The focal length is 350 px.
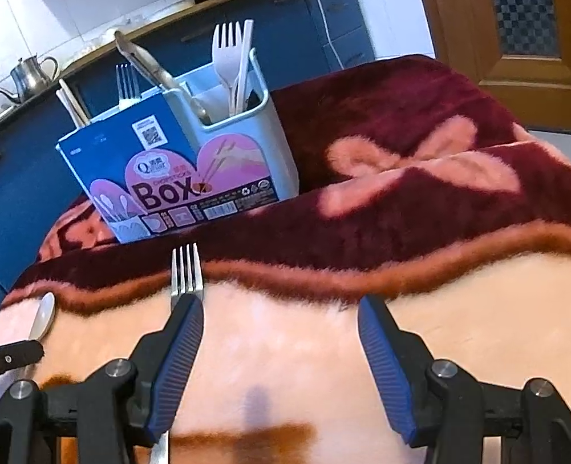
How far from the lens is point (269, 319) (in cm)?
18.4

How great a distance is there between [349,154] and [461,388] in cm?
26.3

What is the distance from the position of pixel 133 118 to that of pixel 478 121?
0.29 metres

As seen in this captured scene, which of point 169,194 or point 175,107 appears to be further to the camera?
point 169,194

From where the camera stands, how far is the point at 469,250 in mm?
169

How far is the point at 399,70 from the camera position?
0.42 metres

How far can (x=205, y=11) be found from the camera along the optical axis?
77.2 cm

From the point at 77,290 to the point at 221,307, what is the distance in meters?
0.16

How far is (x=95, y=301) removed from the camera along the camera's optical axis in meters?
0.25

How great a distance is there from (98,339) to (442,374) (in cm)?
22.4

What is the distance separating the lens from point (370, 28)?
4.405 feet

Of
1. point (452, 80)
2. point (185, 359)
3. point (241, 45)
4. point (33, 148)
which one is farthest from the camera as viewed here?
point (33, 148)

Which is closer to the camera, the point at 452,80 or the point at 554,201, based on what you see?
the point at 554,201

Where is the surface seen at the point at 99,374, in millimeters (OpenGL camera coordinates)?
(-46, -36, -74)

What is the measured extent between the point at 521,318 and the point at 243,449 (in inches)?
5.28

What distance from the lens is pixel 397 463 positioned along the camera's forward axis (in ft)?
0.34

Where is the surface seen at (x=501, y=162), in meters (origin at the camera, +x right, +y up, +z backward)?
(0.150, 0.046, -0.207)

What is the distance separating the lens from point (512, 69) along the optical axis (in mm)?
1063

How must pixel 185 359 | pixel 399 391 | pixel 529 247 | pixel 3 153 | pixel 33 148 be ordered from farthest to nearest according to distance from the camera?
pixel 33 148 > pixel 3 153 > pixel 529 247 > pixel 185 359 > pixel 399 391

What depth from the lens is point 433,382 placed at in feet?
0.24

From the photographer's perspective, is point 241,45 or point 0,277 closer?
point 241,45

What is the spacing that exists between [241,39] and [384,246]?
0.20 meters

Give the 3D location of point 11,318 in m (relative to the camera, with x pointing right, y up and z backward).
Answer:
(-0.290, -0.098, -0.279)
